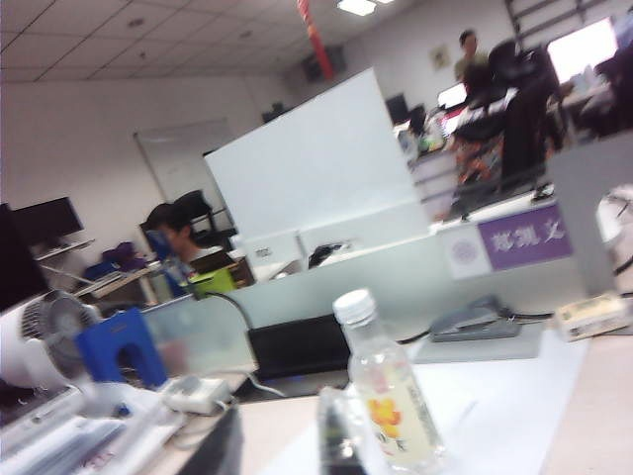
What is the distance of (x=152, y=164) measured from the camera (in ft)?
16.35

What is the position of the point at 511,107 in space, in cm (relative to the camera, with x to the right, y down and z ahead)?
(62.1, -42.2, 148.2)

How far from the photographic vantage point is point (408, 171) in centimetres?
82.7

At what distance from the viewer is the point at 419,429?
1.495 ft

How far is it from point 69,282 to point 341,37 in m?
4.21

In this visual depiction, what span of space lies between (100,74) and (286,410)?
476.1 cm

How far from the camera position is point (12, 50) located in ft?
11.33

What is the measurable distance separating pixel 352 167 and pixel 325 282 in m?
0.24

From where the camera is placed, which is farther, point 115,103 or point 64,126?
point 115,103

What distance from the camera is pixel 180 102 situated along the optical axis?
18.013 ft

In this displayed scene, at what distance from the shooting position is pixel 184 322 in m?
1.00

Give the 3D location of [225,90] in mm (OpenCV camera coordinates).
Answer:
(-1310, -1958, 6069)

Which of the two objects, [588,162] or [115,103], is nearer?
[588,162]

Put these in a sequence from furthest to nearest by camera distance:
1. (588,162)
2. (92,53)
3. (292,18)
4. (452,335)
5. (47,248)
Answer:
1. (292,18)
2. (92,53)
3. (47,248)
4. (452,335)
5. (588,162)

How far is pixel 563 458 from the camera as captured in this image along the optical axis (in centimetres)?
42.3

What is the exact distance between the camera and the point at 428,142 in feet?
12.99

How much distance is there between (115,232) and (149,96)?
1759mm
